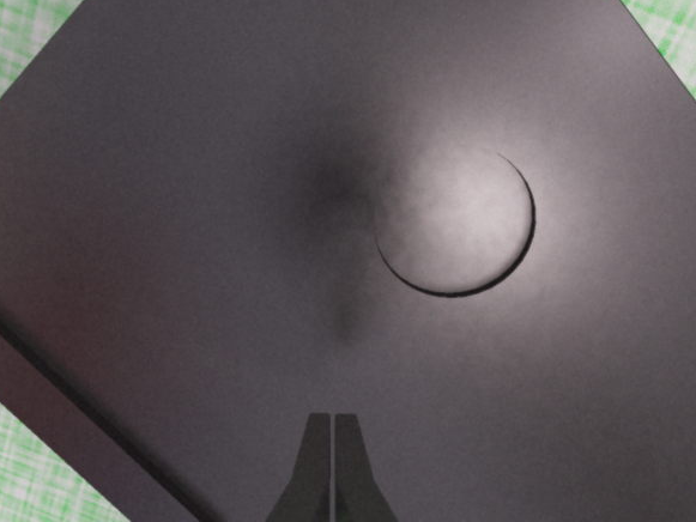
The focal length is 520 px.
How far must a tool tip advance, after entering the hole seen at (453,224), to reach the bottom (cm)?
~0.3 cm
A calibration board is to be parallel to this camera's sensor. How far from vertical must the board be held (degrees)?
~72°
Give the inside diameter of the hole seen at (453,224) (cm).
~3.5 cm
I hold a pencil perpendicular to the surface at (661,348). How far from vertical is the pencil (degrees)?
~0°
